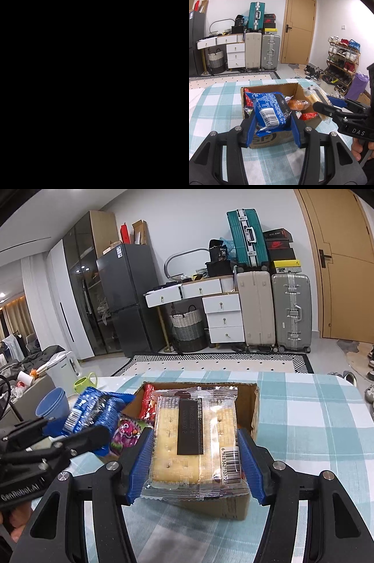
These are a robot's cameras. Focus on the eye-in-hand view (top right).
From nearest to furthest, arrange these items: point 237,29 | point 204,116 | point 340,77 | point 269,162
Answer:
point 269,162 → point 204,116 → point 237,29 → point 340,77

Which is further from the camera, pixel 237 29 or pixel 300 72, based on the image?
pixel 300 72

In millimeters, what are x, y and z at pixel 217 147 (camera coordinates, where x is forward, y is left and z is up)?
(49, 53, -49)

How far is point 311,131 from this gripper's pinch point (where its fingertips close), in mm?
71

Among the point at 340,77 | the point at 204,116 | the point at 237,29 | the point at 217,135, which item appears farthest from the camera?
the point at 340,77

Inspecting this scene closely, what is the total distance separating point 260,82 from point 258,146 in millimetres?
458

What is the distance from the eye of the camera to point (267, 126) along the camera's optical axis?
0.336 ft

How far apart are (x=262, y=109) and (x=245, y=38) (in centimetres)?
187.1

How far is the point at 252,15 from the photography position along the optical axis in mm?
1207

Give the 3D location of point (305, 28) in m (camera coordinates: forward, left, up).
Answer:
(2.065, -0.792, 1.895)

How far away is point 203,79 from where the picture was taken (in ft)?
4.70

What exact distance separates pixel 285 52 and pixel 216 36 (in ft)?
6.42

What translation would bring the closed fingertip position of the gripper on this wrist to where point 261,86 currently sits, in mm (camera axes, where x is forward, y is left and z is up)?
(230, 70, 52)

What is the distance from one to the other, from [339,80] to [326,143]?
6.648 feet

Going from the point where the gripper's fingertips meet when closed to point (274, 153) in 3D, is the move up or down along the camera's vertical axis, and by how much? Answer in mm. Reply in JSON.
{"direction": "down", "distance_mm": 190}

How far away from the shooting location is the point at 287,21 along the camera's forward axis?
1.82 metres

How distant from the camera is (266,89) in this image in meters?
0.37

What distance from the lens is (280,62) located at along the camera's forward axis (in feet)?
8.41

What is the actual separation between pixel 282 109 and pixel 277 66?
2.32m

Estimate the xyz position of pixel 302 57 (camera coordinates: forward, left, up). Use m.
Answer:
(2.673, -0.710, 1.133)

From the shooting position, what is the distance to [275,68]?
202.3 cm

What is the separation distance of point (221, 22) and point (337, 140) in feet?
8.99

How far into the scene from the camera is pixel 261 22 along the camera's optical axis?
136.6 cm

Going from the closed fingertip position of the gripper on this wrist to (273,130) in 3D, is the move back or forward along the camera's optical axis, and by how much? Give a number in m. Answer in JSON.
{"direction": "back", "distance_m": 0.021}

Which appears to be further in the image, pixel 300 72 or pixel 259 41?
pixel 300 72

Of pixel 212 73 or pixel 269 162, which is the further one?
pixel 212 73

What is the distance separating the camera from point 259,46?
5.304ft
